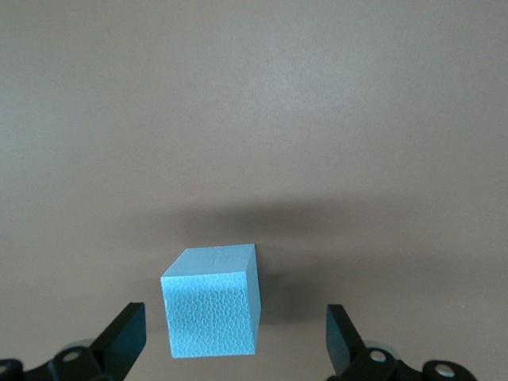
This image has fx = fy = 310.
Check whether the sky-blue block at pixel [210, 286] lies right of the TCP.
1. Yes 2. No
2. No
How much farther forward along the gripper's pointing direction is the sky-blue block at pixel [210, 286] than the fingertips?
15 millimeters.
